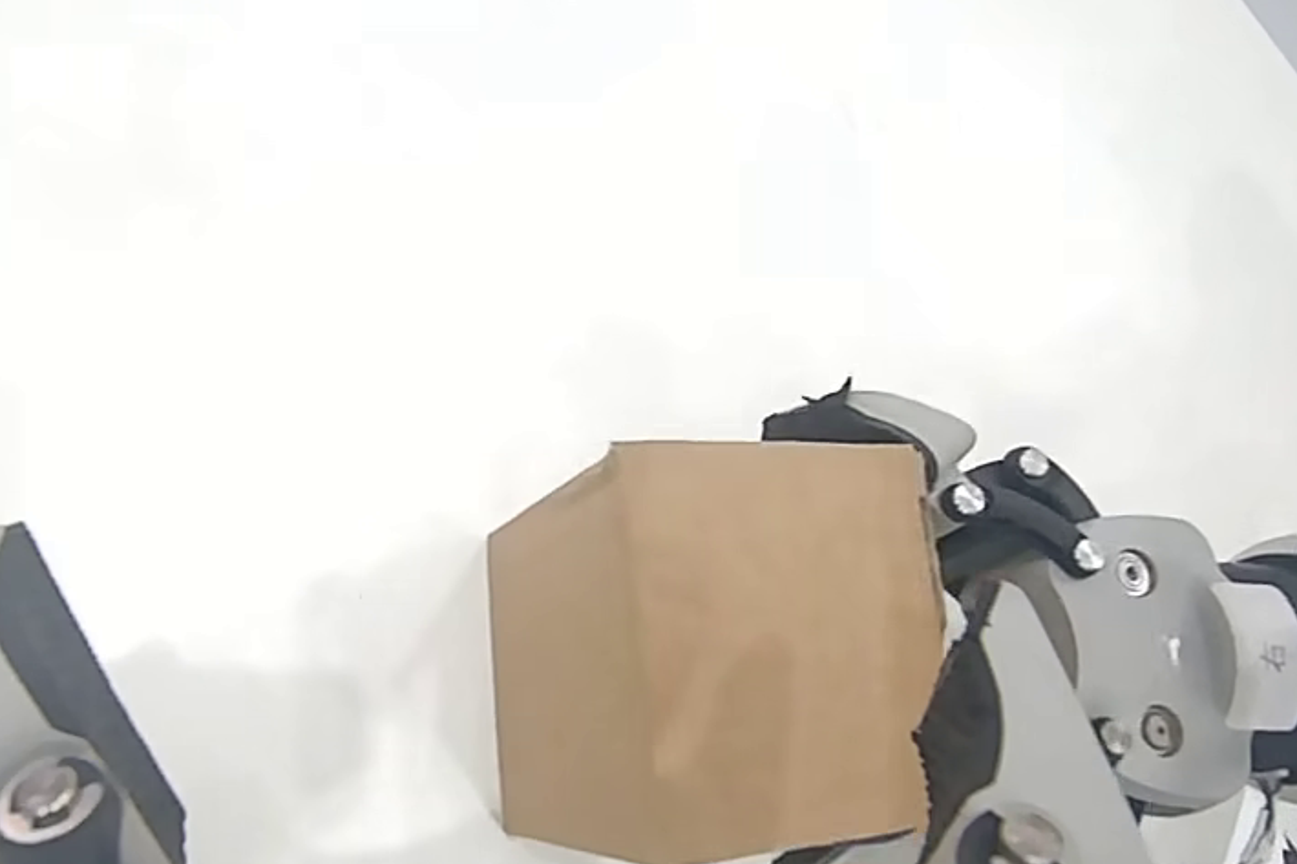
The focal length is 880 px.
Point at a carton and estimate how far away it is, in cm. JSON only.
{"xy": [706, 656], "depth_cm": 16.8}
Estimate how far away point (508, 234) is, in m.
0.264
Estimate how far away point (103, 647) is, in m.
0.199
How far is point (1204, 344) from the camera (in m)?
0.396
